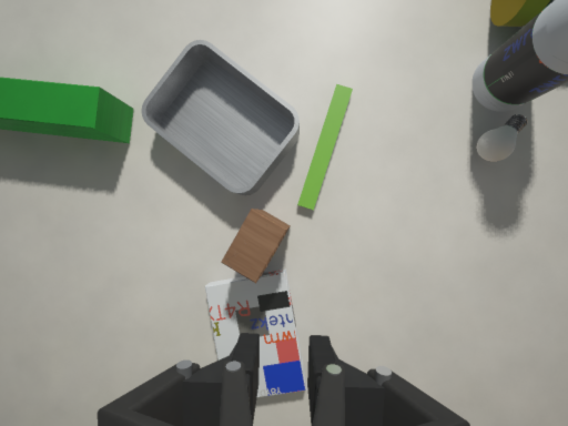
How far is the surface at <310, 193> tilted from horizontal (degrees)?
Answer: 0
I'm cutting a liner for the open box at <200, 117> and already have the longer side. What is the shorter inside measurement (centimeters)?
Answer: 7.2
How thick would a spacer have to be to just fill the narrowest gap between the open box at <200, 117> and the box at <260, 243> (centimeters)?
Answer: 1.6
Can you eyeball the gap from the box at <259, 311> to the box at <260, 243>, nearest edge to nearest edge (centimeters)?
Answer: 0.4
